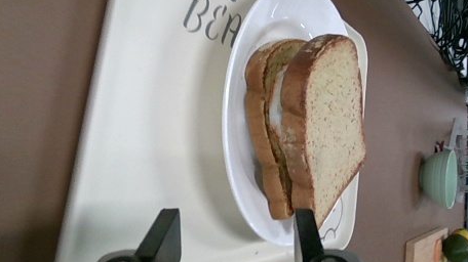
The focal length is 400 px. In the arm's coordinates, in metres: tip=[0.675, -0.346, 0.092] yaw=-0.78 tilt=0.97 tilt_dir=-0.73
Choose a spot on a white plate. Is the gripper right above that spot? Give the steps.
White plate: at (294, 9)
Where the gripper would land: (102, 190)
Gap right in the picture ≈ 0.183 m
Gap up in the picture ≈ 0.116 m
Picture right, in the arm's axes = (cos(yaw), sin(yaw)) = (cos(-0.78), sin(-0.78)) = (0.711, -0.703)
Picture up, in the arm's axes = (-sin(yaw), cos(yaw)) = (0.703, 0.711)
Move = gap right × picture right + gap up × picture up = 0.183 × (0.711, -0.703) + 0.116 × (0.703, 0.711) = (0.212, -0.046) m
Goal = tip + move = (0.675, -0.346) + (0.212, -0.046) = (0.887, -0.392) m
Length of the move = √(0.212² + (-0.046)²) = 0.217 m
Lined up (within 0.02 m)? 0.217 ≥ 0.02, so no
